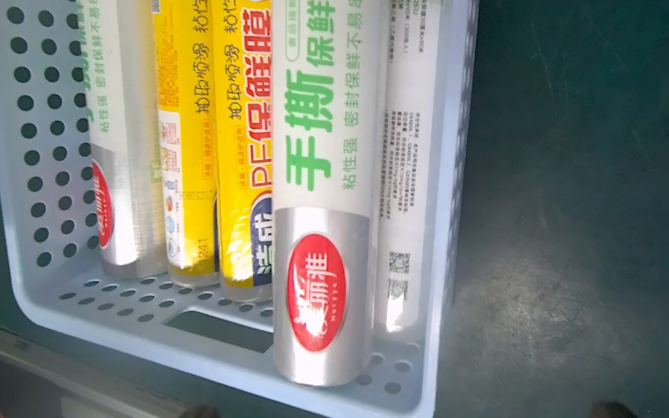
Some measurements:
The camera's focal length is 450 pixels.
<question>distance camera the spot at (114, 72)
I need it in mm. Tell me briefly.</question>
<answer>Close to 274 millimeters.</answer>
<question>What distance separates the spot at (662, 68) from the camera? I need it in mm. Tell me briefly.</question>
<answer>Roughly 195 millimeters.</answer>
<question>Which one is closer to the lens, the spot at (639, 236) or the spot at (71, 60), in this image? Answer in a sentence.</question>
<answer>It's the spot at (639, 236).</answer>
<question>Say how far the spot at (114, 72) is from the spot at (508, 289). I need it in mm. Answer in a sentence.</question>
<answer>It's about 256 millimeters.</answer>
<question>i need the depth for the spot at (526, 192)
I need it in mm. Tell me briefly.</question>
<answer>Roughly 236 millimeters from the viewpoint.</answer>
